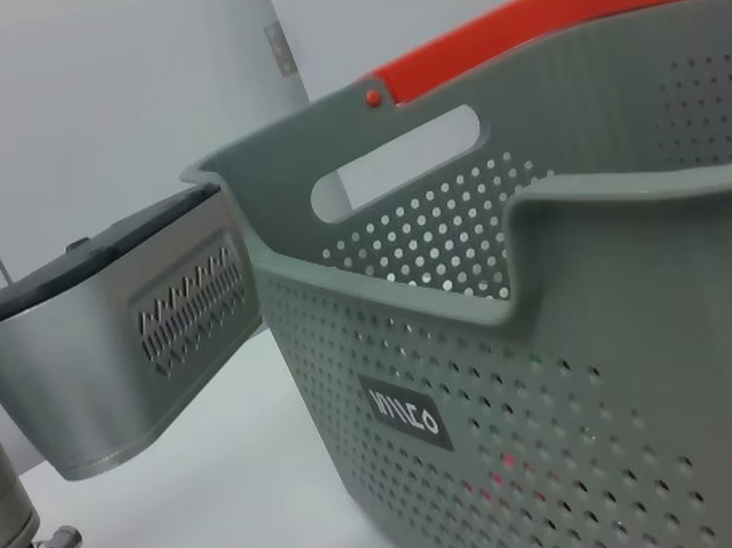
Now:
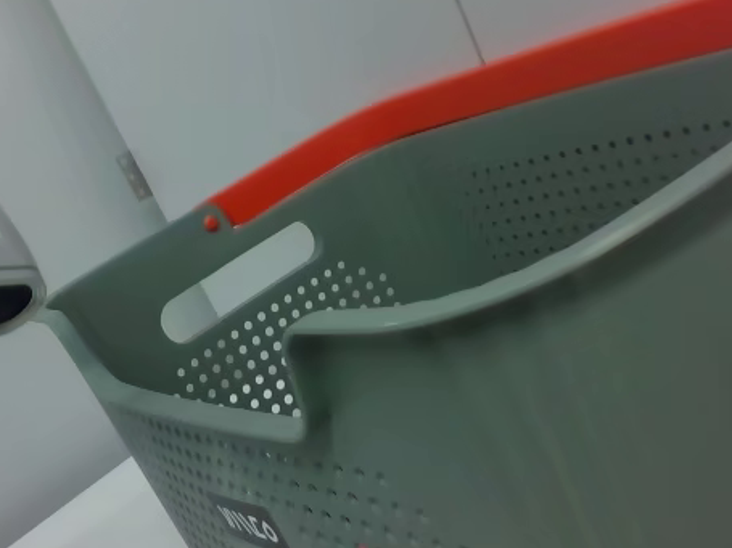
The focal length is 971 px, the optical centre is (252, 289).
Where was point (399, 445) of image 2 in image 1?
[626, 337]
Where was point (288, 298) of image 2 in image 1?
[445, 186]
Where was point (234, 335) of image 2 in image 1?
[384, 220]
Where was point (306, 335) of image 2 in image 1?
[539, 200]
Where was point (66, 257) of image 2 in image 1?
[204, 131]
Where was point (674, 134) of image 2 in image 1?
out of view
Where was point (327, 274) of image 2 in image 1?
[490, 164]
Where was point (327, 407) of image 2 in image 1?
[540, 287]
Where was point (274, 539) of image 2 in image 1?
[434, 430]
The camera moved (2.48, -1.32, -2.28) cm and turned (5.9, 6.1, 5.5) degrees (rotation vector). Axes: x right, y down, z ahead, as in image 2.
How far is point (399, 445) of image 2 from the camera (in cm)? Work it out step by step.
In image 1: (626, 337)
Lens distortion: small
Without the rotation = (626, 337) rotated by (-5.9, -6.1, -5.5) degrees = (522, 404)
Disparity in x = 522 - 399 = 123 px
Pixels from centre = 522 - 252 = 270 px
Depth = (focal length * move right - pixels from centre * move ahead) / disparity = (971 * 2.48 - 270 * (-2.28)) / 123 = (2408.08 - (-615.6)) / 123 = 3023.68 / 123 = 24.6 cm
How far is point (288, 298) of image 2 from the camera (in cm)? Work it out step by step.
In image 1: (445, 186)
Lens distortion: small
Without the rotation = (445, 186) rotated by (-5.9, -6.1, -5.5) degrees = (333, 274)
Disparity in x = 333 - 288 = 45 px
Pixels from centre = 333 - 252 = 81 px
Depth = (focal length * move right - pixels from centre * move ahead) / disparity = (971 * 2.48 - 81 * (-2.28)) / 45 = (2408.08 - (-184.68)) / 45 = 2592.76 / 45 = 57.6 cm
